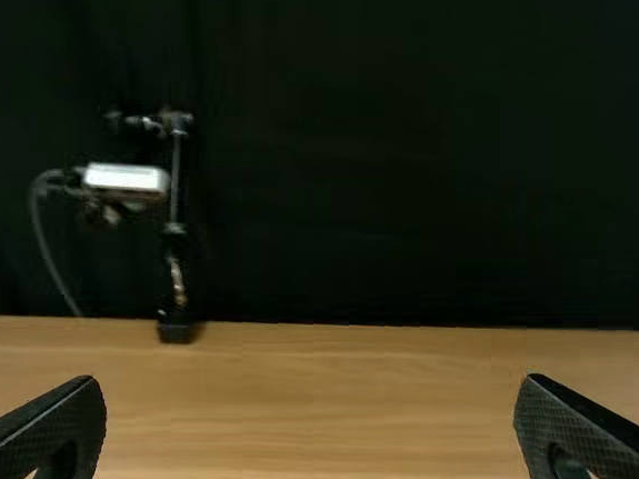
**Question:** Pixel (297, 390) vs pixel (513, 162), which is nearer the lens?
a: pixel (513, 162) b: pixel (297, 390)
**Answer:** b: pixel (297, 390)

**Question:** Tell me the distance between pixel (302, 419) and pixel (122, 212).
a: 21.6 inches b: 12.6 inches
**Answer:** b: 12.6 inches

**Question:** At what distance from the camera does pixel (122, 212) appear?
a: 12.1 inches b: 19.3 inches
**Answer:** b: 19.3 inches

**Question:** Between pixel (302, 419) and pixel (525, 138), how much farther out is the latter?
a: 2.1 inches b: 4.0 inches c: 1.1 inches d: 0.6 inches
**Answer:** b: 4.0 inches

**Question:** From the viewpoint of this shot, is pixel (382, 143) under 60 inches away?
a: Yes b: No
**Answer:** a: Yes

